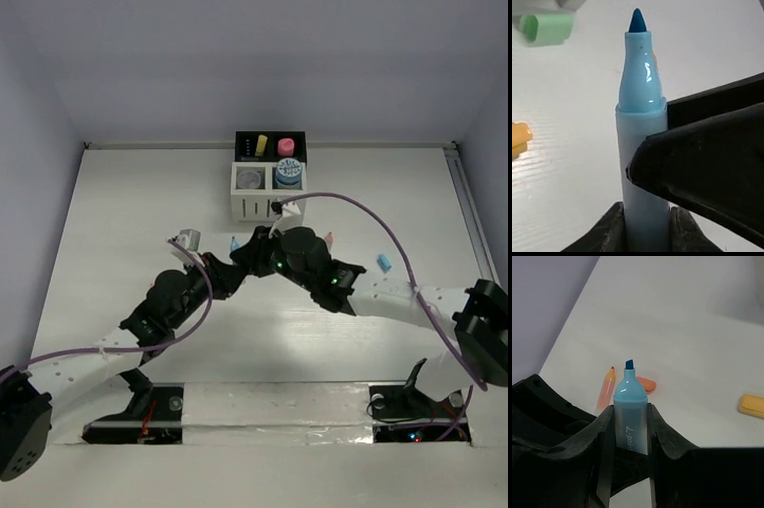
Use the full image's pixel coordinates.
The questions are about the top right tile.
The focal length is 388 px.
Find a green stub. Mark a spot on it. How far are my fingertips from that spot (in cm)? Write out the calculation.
Where the fingertips would meet: at (650, 211), depth ~ 14.9 cm
Green stub: at (548, 26), depth ~ 32.0 cm
Forward = object depth - fingertip depth = 32.0 - 14.9 = 17.1 cm
Right of the fingertips ~ -9.2 cm
Down from the fingertips ~ -13.5 cm
Distance = sqrt(forward**2 + right**2 + down**2) = sqrt(17.1**2 + (-9.2)**2 + (-13.5)**2) = 23.6 cm
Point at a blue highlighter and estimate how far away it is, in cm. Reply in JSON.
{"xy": [640, 115], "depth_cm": 10.4}
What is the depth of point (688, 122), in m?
0.128
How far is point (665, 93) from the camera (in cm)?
43.0
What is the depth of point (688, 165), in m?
0.103
